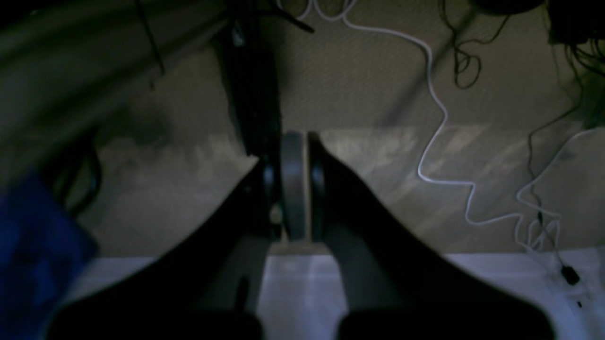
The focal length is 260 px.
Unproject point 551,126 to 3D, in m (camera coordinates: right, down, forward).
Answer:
(0.755, -0.134, 0.779)

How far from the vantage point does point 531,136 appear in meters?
0.799

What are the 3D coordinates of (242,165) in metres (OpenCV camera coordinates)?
(-0.200, -0.017, 0.851)

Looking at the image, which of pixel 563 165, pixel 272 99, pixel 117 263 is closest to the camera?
pixel 272 99

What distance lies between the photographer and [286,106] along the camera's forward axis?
72.3 cm

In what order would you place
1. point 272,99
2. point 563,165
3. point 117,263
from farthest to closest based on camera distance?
point 117,263, point 563,165, point 272,99

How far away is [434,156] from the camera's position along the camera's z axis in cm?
83.8

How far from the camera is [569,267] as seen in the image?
1147mm

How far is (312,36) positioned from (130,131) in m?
0.587

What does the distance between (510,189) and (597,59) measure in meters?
0.449

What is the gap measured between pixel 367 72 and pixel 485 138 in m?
0.447

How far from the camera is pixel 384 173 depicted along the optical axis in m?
0.880

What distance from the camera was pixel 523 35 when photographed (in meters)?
0.620

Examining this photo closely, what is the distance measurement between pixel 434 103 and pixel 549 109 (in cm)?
34.9

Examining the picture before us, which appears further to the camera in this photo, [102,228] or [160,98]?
[102,228]

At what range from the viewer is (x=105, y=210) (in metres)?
0.946

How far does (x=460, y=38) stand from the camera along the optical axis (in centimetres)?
62.4

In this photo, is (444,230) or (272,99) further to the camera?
(444,230)

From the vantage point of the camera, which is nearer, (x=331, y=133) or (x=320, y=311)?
(x=331, y=133)

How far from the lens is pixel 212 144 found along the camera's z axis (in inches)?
31.50

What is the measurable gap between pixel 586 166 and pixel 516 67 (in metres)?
0.535

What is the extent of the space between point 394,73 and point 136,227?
3.511 ft

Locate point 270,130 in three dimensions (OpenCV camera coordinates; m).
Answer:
(-0.090, -0.110, 0.710)
